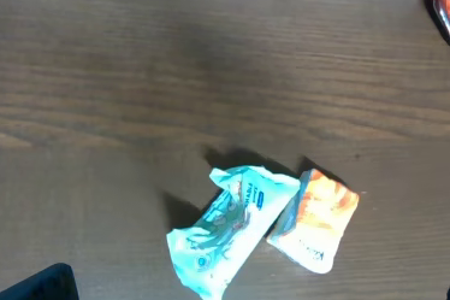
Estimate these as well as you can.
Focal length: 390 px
Tell me the width of the orange packet located at (317, 218) in the real world. Round it. 0.05 m
From end to end, how long is the orange packet located at (317, 218)? Round it. 0.08 m
Please give distance of the orange packet located at (317, 218) from the teal packet located at (228, 231). Round it. 0.07 m
